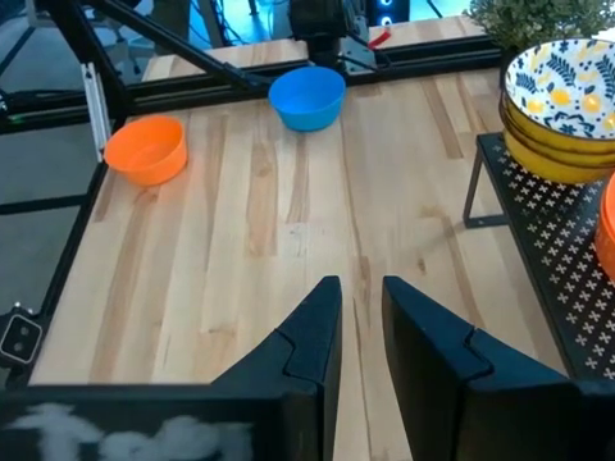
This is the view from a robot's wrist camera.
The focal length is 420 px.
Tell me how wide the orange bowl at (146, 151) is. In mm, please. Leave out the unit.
110
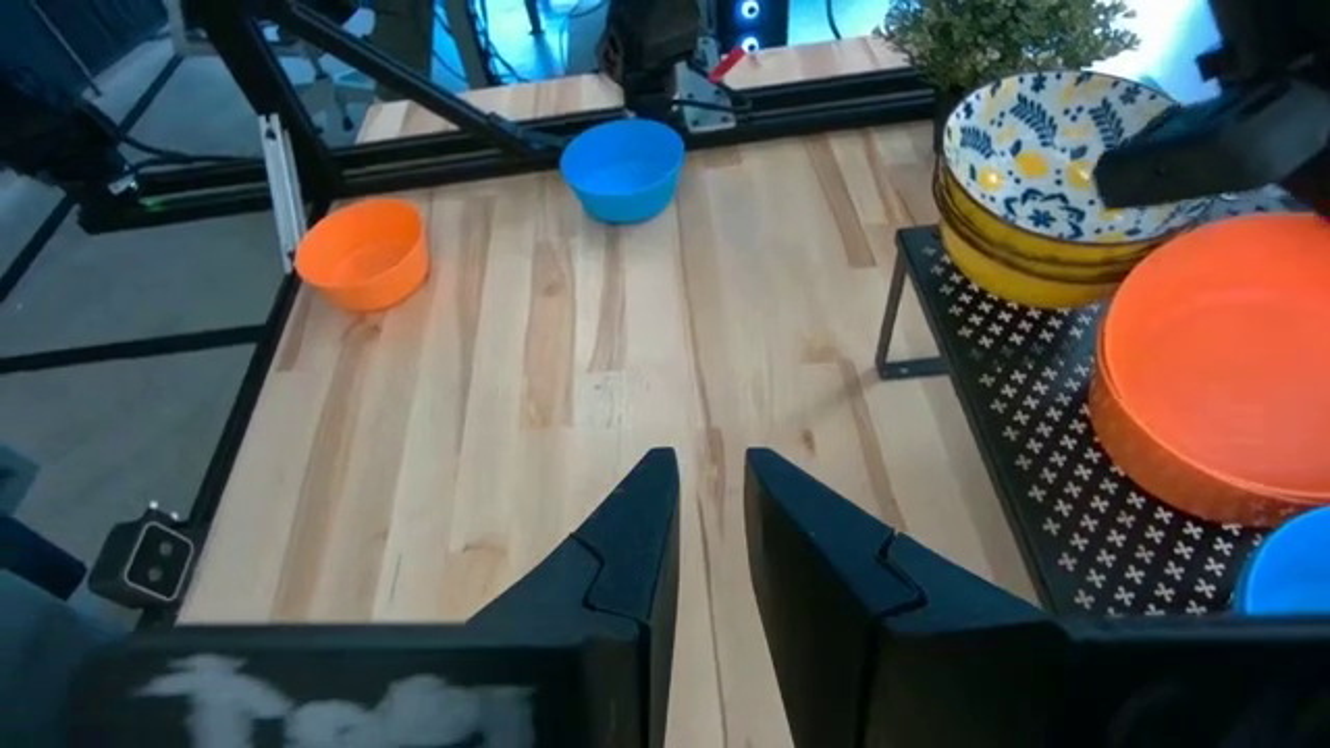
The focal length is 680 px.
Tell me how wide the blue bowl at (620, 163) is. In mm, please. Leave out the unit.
111
